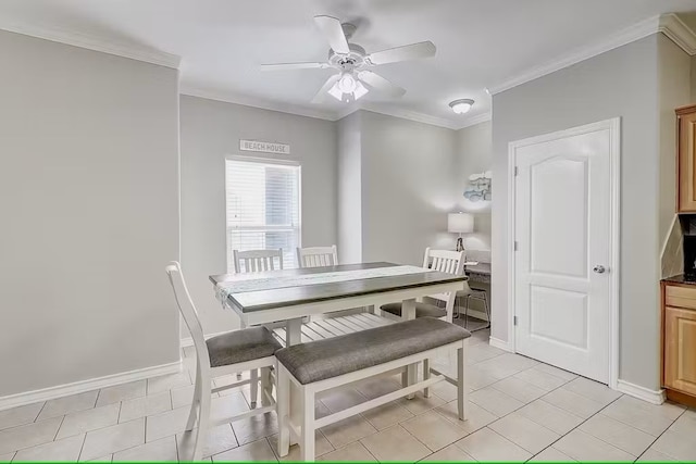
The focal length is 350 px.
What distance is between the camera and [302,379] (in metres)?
1.69

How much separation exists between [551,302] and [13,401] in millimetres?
4175

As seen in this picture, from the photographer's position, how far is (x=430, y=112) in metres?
4.38

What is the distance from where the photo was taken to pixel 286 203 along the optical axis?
421 centimetres

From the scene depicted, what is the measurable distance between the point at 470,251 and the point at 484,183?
3.03ft

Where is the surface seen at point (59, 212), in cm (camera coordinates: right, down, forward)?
(-211, -14, 253)

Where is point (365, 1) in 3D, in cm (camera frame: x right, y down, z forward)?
(11, -144, 216)

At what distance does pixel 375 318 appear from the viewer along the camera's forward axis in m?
2.74

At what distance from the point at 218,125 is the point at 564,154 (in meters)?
3.35

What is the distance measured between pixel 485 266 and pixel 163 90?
12.6 ft

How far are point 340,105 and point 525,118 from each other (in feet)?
6.61

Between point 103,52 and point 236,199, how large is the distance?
1708 mm

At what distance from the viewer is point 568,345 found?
2908 mm

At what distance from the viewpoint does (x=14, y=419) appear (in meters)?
2.23

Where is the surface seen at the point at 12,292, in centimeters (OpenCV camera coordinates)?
(-233, 42, 240)

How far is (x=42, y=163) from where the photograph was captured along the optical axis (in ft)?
8.14

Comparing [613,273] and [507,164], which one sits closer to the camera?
[613,273]

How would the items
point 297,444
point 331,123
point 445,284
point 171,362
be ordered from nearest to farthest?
point 297,444
point 445,284
point 171,362
point 331,123

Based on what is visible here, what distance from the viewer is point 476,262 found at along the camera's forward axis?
4.48m

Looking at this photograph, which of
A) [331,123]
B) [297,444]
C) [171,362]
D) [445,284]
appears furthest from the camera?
[331,123]

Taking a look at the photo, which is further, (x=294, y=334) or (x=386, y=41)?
(x=386, y=41)

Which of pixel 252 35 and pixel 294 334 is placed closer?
pixel 294 334

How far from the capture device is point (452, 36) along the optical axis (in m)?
2.58
